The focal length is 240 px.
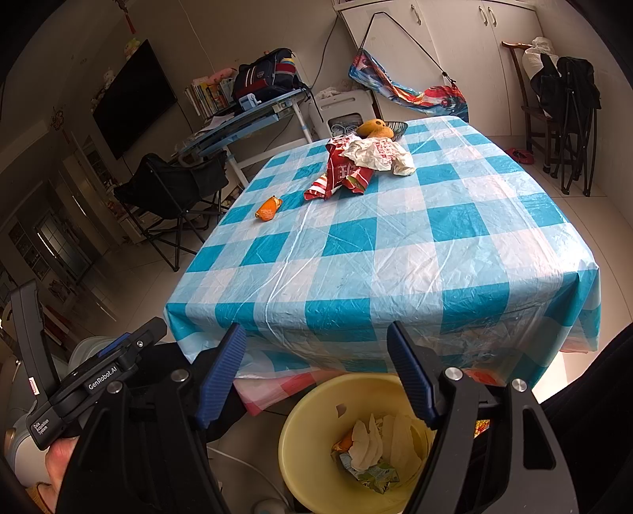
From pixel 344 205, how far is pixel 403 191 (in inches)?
3.06

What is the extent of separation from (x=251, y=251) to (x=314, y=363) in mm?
160

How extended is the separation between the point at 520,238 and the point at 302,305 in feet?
0.671

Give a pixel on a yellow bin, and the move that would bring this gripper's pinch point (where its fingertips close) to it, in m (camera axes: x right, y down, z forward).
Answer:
[308, 426], offset (-0.013, 0.213, 0.189)

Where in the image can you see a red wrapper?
(339, 174)

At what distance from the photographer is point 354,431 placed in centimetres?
40.4

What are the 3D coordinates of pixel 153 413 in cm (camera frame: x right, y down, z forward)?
(-5.5, 5.0, 5.7)

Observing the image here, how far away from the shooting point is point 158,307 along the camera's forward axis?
1182 millimetres

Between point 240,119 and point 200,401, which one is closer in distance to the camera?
point 200,401

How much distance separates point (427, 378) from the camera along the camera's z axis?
0.069 meters

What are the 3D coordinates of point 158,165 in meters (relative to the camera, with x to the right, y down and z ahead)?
(-0.706, -0.444, 0.851)

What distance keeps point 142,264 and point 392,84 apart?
7.737 ft

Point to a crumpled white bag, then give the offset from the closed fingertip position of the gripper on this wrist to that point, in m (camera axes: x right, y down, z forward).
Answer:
(379, 155), offset (0.081, -0.179, 0.157)

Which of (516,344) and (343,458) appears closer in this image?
(516,344)

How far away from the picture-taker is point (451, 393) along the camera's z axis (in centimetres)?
6.2

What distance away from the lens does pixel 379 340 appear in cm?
20.3

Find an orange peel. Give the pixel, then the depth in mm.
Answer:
[268, 207], 350 mm

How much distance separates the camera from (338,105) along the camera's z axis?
1131mm

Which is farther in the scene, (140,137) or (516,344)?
(140,137)

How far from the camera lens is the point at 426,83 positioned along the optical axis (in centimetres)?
90.8

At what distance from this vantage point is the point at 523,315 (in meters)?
0.149

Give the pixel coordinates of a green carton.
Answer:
[376, 472]

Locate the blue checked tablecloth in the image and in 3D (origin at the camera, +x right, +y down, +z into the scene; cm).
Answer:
(395, 253), at (7.0, -1.1, 20.9)
